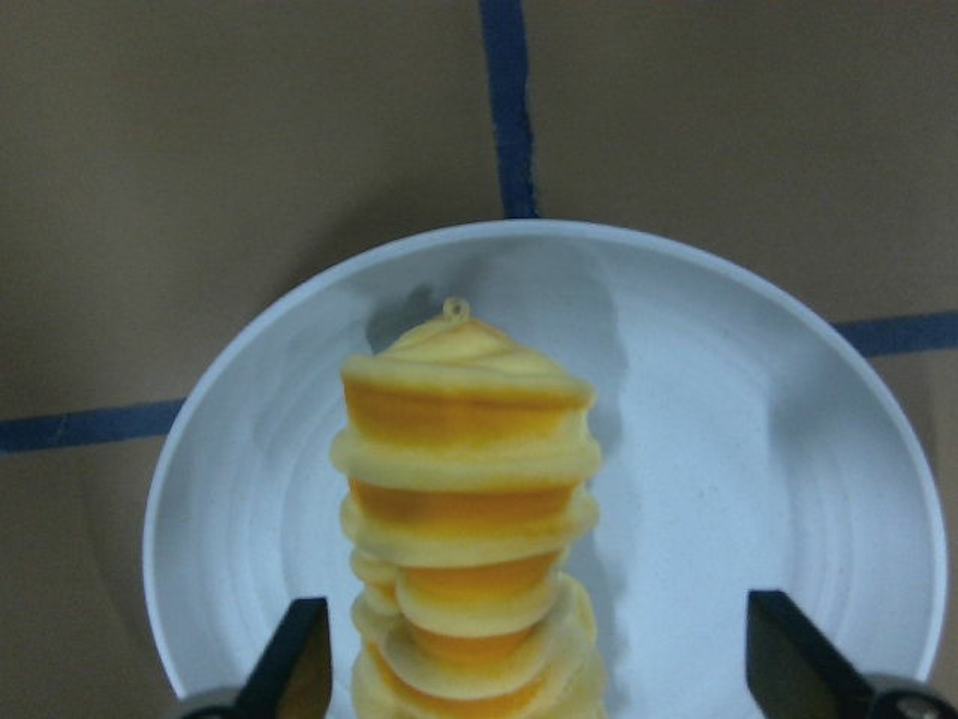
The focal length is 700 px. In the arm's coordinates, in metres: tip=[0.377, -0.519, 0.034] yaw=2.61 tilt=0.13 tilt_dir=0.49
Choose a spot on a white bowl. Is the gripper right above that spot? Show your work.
White bowl: pixel (767, 465)
Going straight down, the gripper lands at: (533, 610)
Offset right in the picture ~ 0.063 m
Offset up in the picture ~ 0.022 m
Picture right, in the arm's axes = (cos(yaw), sin(yaw)) = (cos(2.61), sin(2.61)) = (-0.862, 0.507)
Picture up, in the arm's axes = (-sin(yaw), cos(yaw)) = (-0.507, -0.862)
Move = offset right * picture right + offset up * picture up = 0.063 * (-0.862, 0.507) + 0.022 * (-0.507, -0.862) = (-0.065, 0.013) m
New position = tip + move = (0.377, -0.519) + (-0.065, 0.013) = (0.312, -0.506) m
Distance to move = sqrt((-0.065)**2 + 0.013**2) = 0.066 m
Lined up (within 0.02 m)? 0.066 >= 0.02, so no
